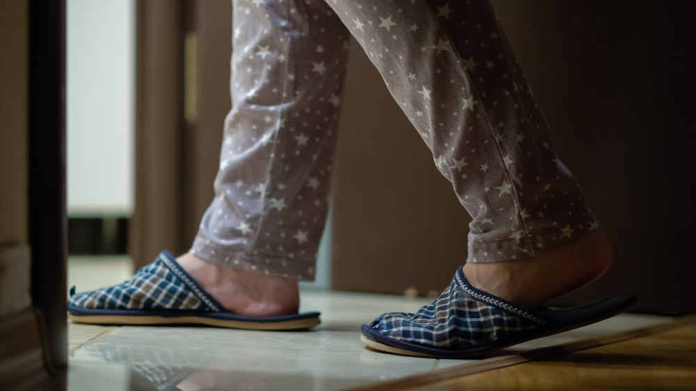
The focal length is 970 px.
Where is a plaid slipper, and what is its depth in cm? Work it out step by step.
Pixel: (477, 322)
Endpoints: (360, 337), (634, 303)
Apparent span = √((634 − 360)² + (337 − 303)²) = 276 px
Real span ≈ 25.1 cm
Depth = focal length × real span ÷ apparent span = 970 × 25.1 ÷ 276 = 88.2 cm
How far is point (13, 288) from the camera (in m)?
0.738
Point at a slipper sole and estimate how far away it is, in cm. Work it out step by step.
Pixel: (195, 322)
Endpoints: (67, 318), (320, 322)
Apparent span = √((320 − 67)² + (322 − 318)²) = 253 px
Real span ≈ 27.5 cm
Depth = focal length × real span ÷ apparent span = 970 × 27.5 ÷ 253 = 105.4 cm
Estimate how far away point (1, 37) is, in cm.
72.7
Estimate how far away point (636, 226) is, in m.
1.253
